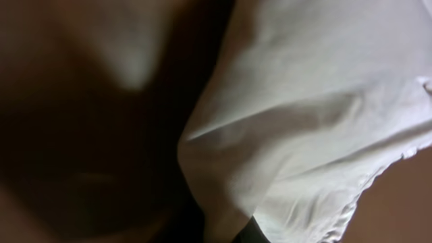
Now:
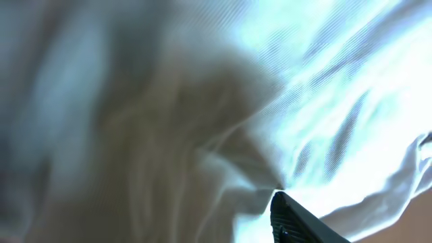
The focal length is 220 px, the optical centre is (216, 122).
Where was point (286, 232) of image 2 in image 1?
on the gripper
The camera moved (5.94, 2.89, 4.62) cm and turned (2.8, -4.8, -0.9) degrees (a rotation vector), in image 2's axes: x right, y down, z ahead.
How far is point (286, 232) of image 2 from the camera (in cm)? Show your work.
In image 1: it moves with the camera, so can't triangulate
Depth: about 7.9 cm
